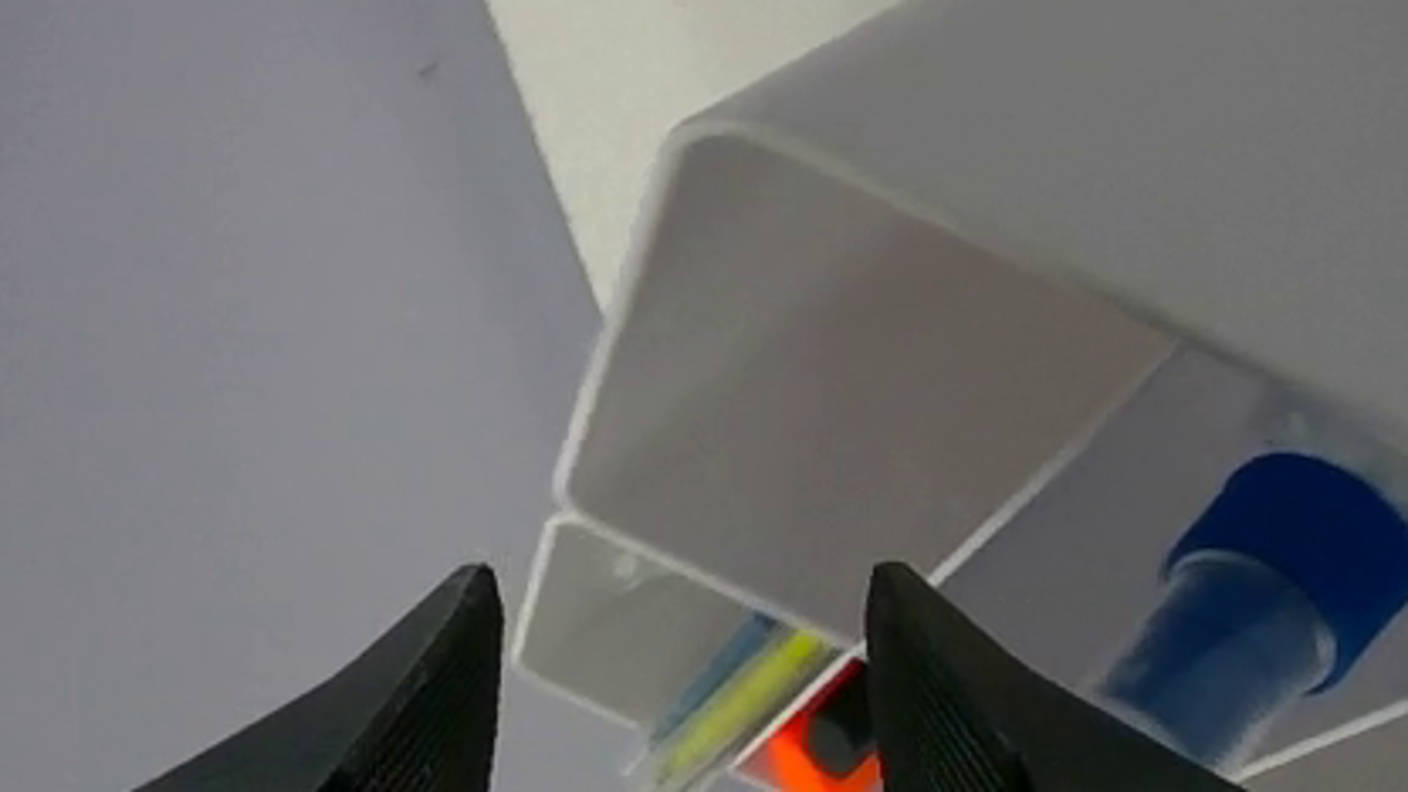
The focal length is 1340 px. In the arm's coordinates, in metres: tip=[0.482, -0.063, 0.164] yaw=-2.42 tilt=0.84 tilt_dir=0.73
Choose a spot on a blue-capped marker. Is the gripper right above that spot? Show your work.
Blue-capped marker: pixel (1267, 556)
Spot straight below the gripper: (1380, 45)
Gap right in the picture ≈ 0.043 m, ignoring height (the point only appears left of the landing spot because of the viewpoint)
Gap up in the picture ≈ 0.007 m, ignoring height (the point only appears below the landing spot because of the viewpoint)
Picture right, in the arm's axes = (cos(yaw), sin(yaw)) = (cos(-2.42), sin(-2.42)) = (-0.751, -0.661)
Picture up, in the arm's axes = (-sin(yaw), cos(yaw)) = (0.661, -0.751)
Move = gap right × picture right + gap up × picture up = 0.043 × (-0.751, -0.661) + 0.007 × (0.661, -0.751) = (-0.028, -0.034) m
Target = tip + move = (0.482, -0.063) + (-0.028, -0.034) = (0.454, -0.097) m
Distance to move = √((-0.028)² + (-0.034)²) = 0.044 m
Lined up (within 0.02 m)? 0.044 ≥ 0.02, so no
